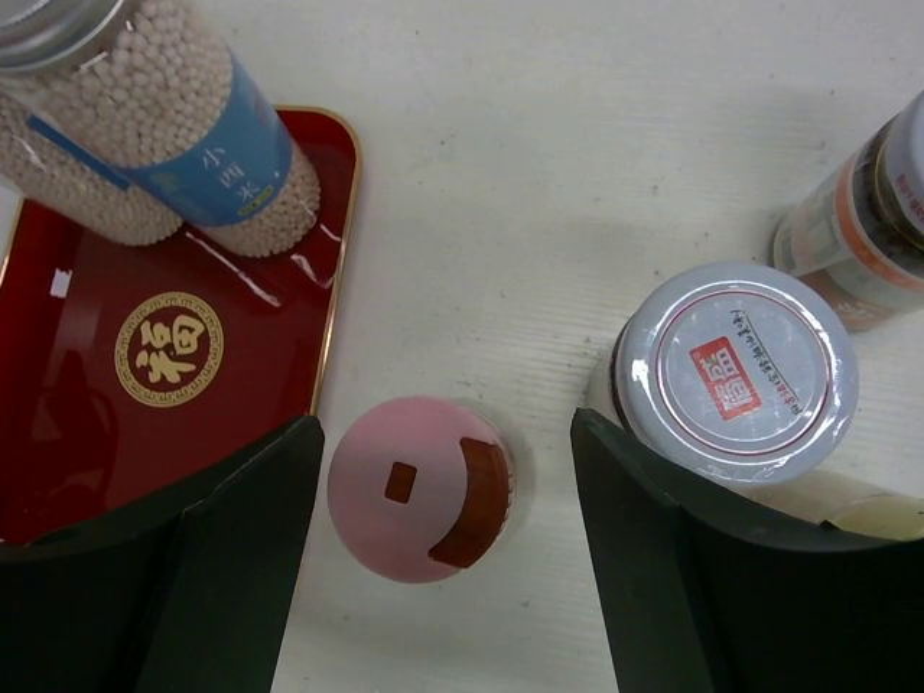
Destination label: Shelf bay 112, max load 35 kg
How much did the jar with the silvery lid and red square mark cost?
The photo doesn't show a price, so I can't tell what the jar cost.
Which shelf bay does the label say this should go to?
The label says it should go to shelf bay 112.
Left or right: which way must the jaws travel to line up with the point @ (846, 212)?
right
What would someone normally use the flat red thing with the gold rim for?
Holding or carrying items
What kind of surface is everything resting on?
A whitish tabletop
State the lateral offset of the white-lidded bottle @ (737, 373) with respect to the gripper tips. Measure in m.
0.077 meters to the right
